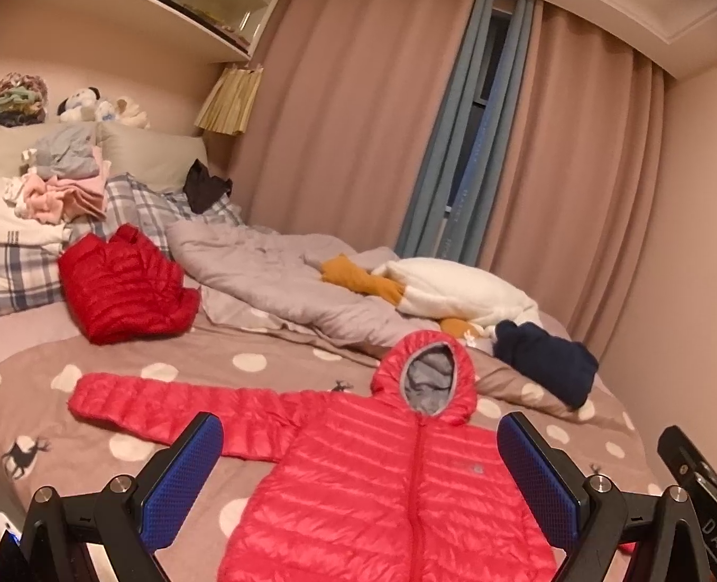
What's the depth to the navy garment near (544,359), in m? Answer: 0.712 meters
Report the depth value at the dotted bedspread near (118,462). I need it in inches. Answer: 10.9 inches
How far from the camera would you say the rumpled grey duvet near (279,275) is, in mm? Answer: 969 millimeters
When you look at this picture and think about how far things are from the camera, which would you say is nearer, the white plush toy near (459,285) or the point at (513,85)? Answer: the white plush toy near (459,285)
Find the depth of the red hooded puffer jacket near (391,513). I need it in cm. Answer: 30.5 centimeters
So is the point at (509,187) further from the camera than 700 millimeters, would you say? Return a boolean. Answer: true
